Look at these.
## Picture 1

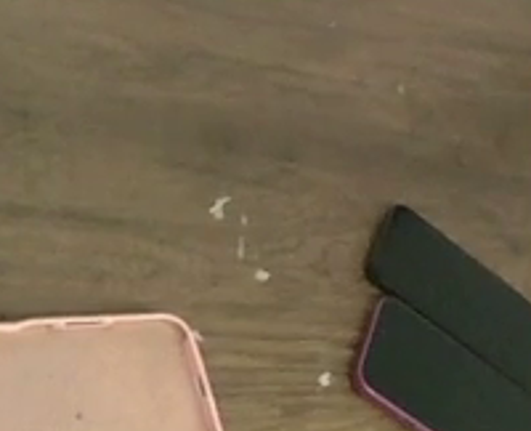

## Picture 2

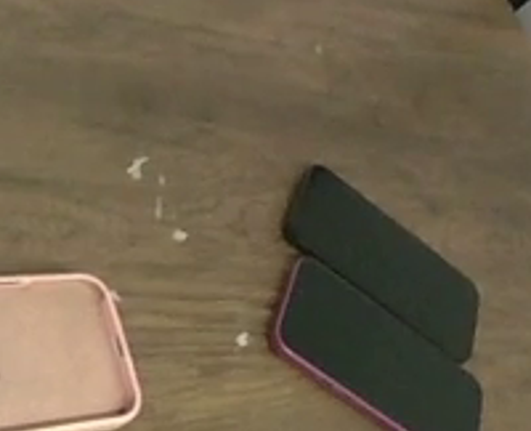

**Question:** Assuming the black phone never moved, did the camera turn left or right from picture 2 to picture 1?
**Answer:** left

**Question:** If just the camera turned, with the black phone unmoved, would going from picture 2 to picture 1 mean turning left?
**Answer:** yes

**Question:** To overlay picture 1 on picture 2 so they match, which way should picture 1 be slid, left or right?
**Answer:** left

